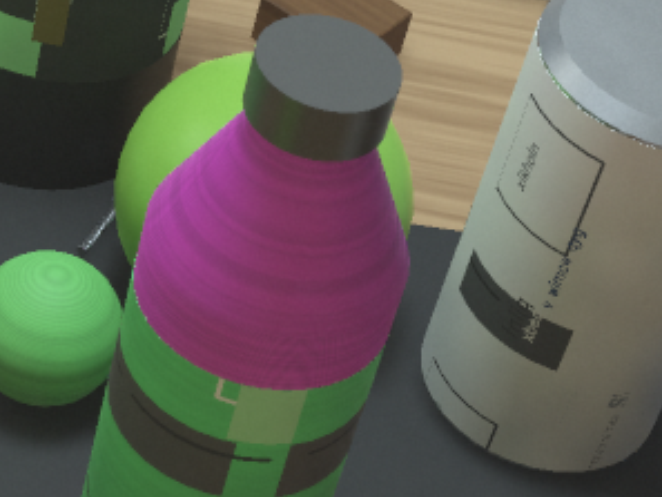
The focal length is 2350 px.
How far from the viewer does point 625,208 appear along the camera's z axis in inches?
21.97

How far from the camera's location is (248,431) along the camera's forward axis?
1.639 ft

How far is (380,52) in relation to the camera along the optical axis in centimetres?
47.4

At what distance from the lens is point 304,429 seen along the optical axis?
0.50 metres

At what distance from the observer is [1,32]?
0.63 metres

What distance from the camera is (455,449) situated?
2.052 ft

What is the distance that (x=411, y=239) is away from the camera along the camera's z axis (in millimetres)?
681

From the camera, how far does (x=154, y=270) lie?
1.605 feet
